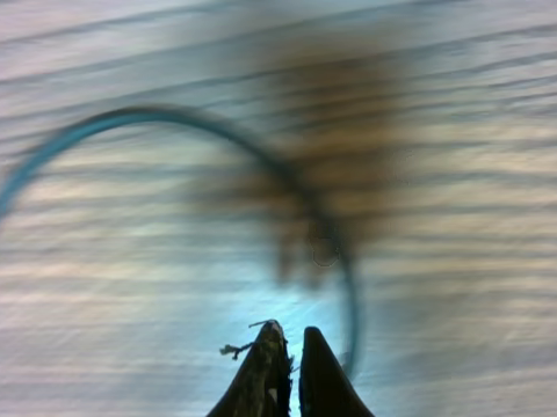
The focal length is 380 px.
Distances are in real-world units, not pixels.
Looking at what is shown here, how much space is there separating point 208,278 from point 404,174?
0.063 metres

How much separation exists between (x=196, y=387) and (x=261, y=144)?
87 millimetres

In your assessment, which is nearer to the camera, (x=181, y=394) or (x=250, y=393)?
(x=250, y=393)

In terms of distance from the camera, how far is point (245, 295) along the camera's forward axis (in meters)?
0.114

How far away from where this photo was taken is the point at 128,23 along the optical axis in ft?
0.289

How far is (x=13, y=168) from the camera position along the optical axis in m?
0.104

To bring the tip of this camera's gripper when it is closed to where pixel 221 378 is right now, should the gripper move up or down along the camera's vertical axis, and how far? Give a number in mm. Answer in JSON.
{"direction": "down", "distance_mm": 22}

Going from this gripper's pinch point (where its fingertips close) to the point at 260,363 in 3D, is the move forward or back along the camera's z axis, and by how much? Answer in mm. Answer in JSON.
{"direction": "back", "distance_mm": 22}

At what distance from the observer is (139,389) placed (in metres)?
0.131

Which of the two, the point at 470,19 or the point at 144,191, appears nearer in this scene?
the point at 470,19

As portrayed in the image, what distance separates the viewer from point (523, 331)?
0.366 ft

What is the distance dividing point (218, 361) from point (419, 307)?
0.218 ft

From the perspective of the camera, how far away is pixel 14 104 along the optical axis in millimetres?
97

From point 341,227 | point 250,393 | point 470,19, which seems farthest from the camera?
point 341,227

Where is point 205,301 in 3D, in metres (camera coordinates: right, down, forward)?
(-0.022, 0.028, 0.115)

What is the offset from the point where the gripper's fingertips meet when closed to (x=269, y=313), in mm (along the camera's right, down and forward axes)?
(-8, -2, 21)

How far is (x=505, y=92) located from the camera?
0.087m

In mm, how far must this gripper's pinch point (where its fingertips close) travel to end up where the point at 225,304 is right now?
30

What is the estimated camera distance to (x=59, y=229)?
11.0 centimetres

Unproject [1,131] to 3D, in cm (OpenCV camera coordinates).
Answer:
(-7.1, -2.0, 10.0)

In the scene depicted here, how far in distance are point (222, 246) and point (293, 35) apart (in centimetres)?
5.8

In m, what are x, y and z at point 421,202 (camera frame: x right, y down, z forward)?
(0.038, -0.002, 0.099)

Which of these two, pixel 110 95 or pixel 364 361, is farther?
pixel 364 361

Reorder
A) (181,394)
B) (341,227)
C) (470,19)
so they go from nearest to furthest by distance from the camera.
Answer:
(470,19), (341,227), (181,394)

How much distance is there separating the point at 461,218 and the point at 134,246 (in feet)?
0.302

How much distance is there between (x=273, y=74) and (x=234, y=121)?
0.015 m

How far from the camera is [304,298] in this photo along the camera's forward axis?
0.370 feet
